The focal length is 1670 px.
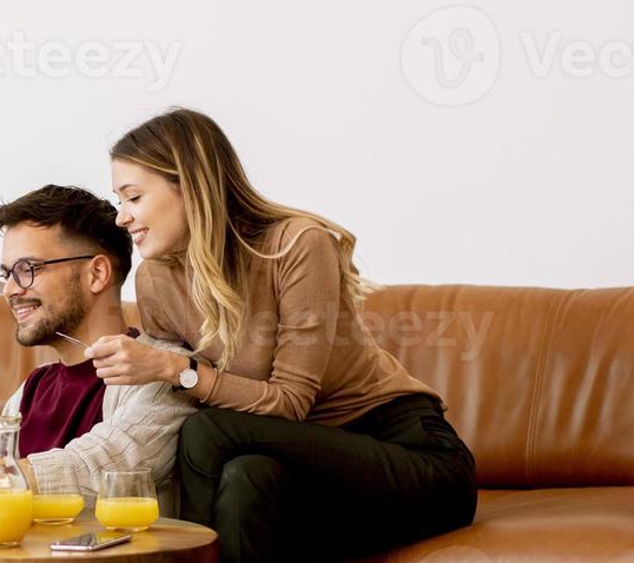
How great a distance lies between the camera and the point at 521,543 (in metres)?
2.67

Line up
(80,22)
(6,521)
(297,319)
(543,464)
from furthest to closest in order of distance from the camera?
1. (80,22)
2. (543,464)
3. (297,319)
4. (6,521)

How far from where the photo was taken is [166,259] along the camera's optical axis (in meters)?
2.86

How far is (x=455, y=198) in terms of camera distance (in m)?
3.81

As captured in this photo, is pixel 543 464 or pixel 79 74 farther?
pixel 79 74

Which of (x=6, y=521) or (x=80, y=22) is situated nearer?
(x=6, y=521)

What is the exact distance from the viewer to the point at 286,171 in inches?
156

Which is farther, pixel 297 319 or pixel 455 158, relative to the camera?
pixel 455 158

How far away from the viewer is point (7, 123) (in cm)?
427

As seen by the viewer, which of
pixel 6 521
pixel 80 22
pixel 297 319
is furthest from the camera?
pixel 80 22

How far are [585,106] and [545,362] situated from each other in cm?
66

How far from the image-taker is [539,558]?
2.64 m

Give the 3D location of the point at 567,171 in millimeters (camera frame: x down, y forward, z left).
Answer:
(-243, 3710, -553)

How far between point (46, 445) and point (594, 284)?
140cm

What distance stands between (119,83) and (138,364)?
1712mm

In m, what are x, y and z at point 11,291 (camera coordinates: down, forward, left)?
(0.02, 2.82, 0.51)

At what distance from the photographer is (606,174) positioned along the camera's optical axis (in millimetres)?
3677

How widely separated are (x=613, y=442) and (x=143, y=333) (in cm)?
95

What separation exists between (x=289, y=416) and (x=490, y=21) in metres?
1.37

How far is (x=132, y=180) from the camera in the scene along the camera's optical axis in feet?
9.19

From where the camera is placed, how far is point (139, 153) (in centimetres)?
281

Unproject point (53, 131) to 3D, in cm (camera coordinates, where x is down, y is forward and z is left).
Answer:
(-38, 423, 66)

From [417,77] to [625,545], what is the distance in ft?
5.01
